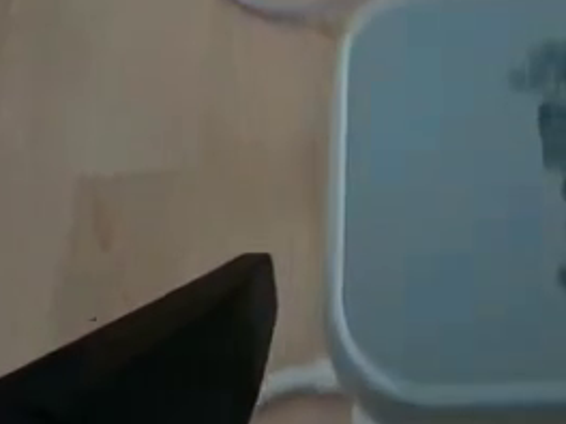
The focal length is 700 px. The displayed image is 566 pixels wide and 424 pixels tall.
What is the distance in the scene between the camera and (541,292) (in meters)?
0.072

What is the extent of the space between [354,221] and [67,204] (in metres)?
0.202

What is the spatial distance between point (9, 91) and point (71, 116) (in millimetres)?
29

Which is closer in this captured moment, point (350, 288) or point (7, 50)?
point (350, 288)

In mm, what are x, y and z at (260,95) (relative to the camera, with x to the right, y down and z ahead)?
(-7, -45, 268)

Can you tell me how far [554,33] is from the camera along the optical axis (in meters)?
0.084

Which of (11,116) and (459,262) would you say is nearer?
(459,262)

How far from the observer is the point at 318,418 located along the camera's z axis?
21.7 cm

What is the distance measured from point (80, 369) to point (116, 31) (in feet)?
0.793

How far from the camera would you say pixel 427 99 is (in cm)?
8.5

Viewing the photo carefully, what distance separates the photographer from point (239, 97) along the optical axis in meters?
0.270

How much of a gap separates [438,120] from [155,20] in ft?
0.755

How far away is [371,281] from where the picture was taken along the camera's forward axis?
78 millimetres

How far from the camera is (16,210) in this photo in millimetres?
270

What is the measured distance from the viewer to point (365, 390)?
0.247 feet

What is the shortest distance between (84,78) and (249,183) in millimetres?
84

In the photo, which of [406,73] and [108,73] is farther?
[108,73]

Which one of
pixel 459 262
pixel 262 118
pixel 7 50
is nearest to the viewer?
pixel 459 262

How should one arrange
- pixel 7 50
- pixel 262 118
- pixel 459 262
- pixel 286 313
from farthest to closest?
pixel 7 50
pixel 262 118
pixel 286 313
pixel 459 262

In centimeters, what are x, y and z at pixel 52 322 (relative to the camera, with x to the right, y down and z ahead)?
(-7.2, 3.5, 25.0)

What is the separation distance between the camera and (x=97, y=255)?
25.6 cm

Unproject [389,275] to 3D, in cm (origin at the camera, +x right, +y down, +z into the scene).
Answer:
(1.2, 0.7, 7.7)

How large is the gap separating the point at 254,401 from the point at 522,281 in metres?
0.046
